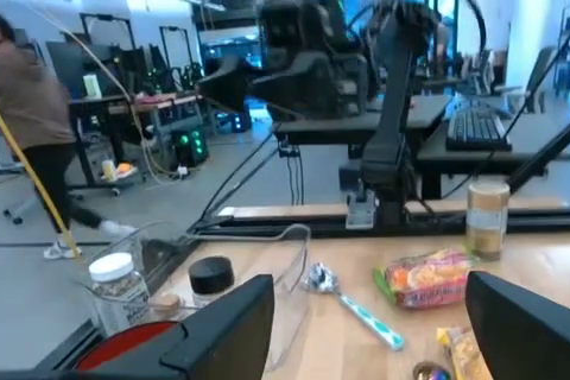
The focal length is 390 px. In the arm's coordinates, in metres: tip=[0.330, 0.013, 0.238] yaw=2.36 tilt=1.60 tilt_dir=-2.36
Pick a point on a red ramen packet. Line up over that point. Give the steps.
Red ramen packet: pixel (422, 280)
Going straight down, the gripper lands: below the image
Error right in the image ~ 0.090 m
Error up in the image ~ 0.336 m
Image right, in the arm's axes = (cos(yaw), sin(yaw)) = (cos(2.36), sin(2.36)) = (-0.710, 0.704)
Image up, in the arm's axes = (-sin(yaw), cos(yaw)) = (-0.704, -0.710)
Move = error right * image right + error up * image up = 0.090 * (-0.710, 0.704) + 0.336 * (-0.704, -0.710) = (-0.300, -0.175) m
New position = tip + move = (0.330, 0.013) + (-0.300, -0.175) = (0.030, -0.162) m
Length of the move = sqrt((-0.300)**2 + (-0.175)**2) = 0.347 m
Lined up before moving (within 0.02 m)? 0.347 >= 0.02, so no
